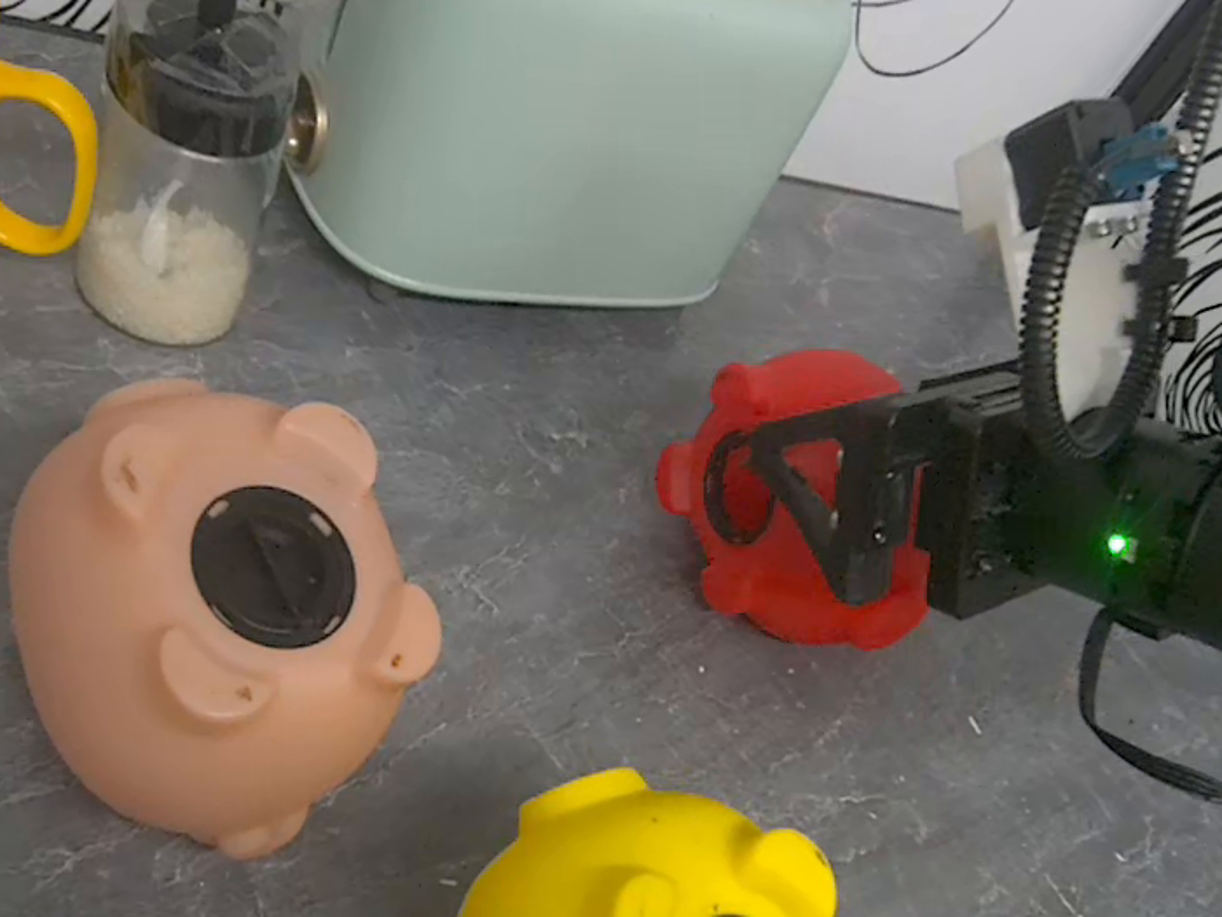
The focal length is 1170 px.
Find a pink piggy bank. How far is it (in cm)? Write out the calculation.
Position in the image: (229, 633)
Edge pixels: (65, 761), (368, 435)
Apparent span = sqrt((368 - 65)**2 + (761 - 435)**2) = 445 px
Actual span ~ 11.1 cm
Distance from the camera = focal length * actual span / apparent span = 1170 * 11.1 / 445 = 29.2 cm
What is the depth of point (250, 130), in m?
0.404
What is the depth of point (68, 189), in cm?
48.4
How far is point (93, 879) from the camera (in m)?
0.333
